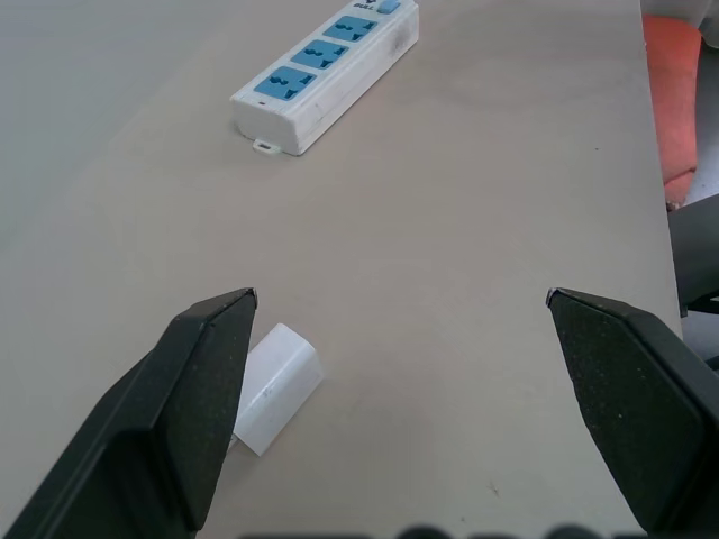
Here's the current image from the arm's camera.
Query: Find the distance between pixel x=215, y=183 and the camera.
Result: 11.7 inches
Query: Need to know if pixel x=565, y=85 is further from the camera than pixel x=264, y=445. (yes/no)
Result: yes
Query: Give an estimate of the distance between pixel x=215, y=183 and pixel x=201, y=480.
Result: 10.1 inches
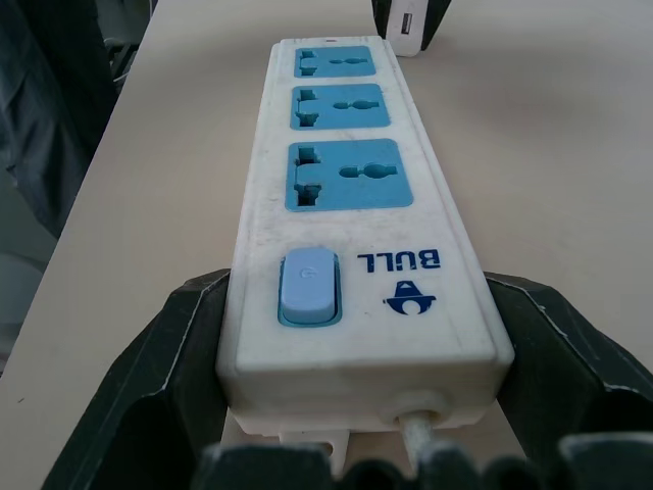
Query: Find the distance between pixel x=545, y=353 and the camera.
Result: 2.6 inches
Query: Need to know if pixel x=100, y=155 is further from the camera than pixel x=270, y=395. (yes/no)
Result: yes
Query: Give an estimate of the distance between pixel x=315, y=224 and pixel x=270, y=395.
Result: 1.6 inches
